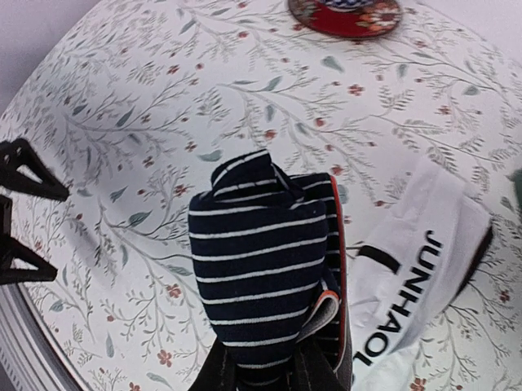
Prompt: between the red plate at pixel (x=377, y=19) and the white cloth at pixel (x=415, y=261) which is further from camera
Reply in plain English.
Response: In terms of distance to the camera, between the red plate at pixel (x=377, y=19) and the white cloth at pixel (x=415, y=261) the larger belongs to the red plate.

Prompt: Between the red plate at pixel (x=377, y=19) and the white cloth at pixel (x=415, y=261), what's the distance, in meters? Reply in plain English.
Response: The straight-line distance between the red plate at pixel (x=377, y=19) and the white cloth at pixel (x=415, y=261) is 0.305 metres.

